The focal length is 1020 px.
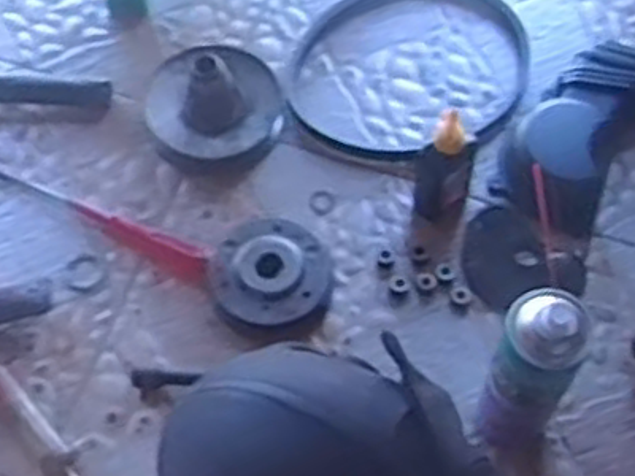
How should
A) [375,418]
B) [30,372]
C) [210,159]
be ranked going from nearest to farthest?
[375,418], [30,372], [210,159]

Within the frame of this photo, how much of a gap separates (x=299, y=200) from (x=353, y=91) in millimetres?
145

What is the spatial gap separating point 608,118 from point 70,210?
1.759 ft

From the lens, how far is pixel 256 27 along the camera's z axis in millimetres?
1139

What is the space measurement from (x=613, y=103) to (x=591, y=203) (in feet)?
0.352

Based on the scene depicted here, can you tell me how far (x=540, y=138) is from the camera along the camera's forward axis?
1.020 m

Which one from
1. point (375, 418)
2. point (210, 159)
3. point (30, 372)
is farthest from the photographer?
point (210, 159)

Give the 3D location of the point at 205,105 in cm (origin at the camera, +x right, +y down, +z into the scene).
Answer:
(-10.8, -12.8, 102.4)

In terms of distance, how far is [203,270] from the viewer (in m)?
0.960

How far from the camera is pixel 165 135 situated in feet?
3.398

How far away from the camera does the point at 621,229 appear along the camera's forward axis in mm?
1001

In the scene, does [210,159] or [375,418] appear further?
[210,159]

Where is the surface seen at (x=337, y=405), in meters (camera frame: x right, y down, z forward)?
(0.008, 0.068, 0.408)

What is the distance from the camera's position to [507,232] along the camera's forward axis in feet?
3.256

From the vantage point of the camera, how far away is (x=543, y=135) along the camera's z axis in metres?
1.020

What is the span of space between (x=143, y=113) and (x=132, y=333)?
24.1 cm

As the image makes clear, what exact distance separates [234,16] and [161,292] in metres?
0.347

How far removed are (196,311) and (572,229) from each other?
0.372 metres

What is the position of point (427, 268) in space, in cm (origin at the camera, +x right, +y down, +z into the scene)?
(10.6, 3.0, 97.4)

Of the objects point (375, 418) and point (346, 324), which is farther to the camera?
point (346, 324)

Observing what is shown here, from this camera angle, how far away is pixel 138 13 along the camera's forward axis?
3.676 feet

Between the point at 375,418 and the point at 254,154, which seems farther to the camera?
the point at 254,154

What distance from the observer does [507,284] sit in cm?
96.0
